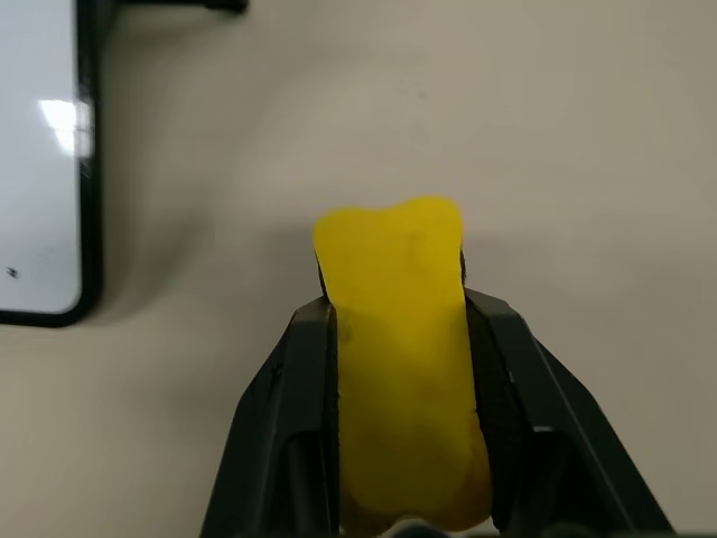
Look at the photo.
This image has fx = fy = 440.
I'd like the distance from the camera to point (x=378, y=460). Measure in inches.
Estimated at 3.1 inches.
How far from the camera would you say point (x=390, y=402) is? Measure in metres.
Point (x=390, y=402) sits about 0.082 metres away.
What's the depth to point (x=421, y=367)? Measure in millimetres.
It's roughly 84 millimetres from the lens.
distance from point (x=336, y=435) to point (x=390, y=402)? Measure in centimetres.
1.4 centimetres or so.
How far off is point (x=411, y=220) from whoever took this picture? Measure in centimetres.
9.9 centimetres, roughly.
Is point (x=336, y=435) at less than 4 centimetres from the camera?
No.
